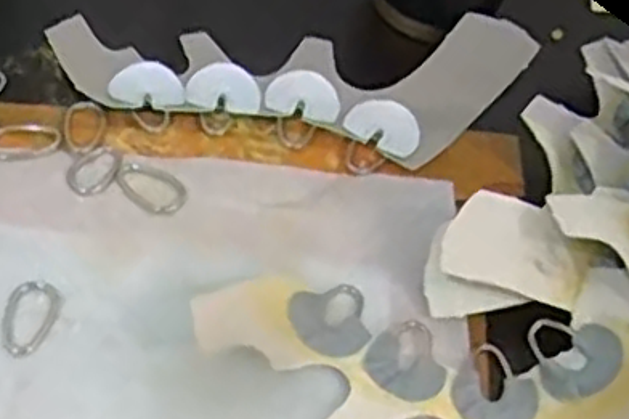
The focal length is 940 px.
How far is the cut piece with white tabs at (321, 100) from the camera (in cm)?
45.1
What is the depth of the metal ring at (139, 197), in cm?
41.6
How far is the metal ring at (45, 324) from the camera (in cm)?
38.2
